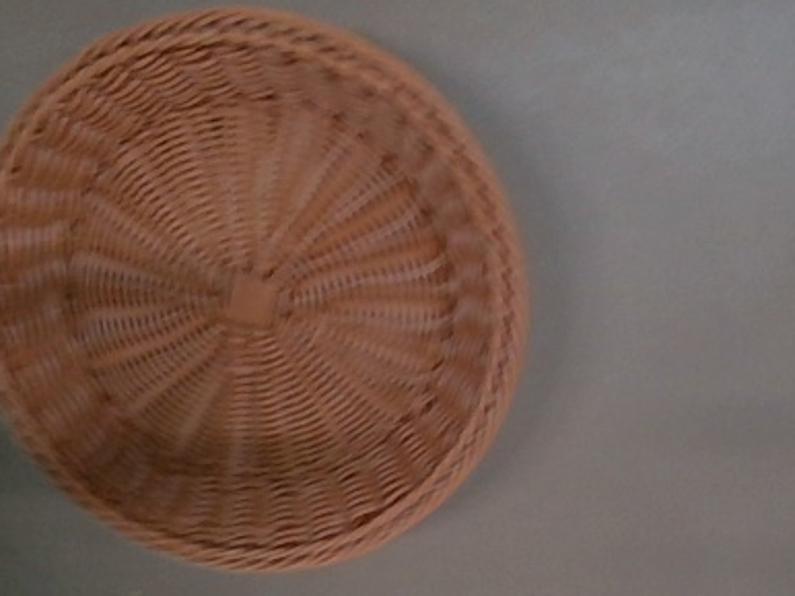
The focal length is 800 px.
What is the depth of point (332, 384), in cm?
46.9
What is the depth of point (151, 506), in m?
0.464
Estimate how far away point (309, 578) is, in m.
0.513
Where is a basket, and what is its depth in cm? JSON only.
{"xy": [250, 289], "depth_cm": 45.4}
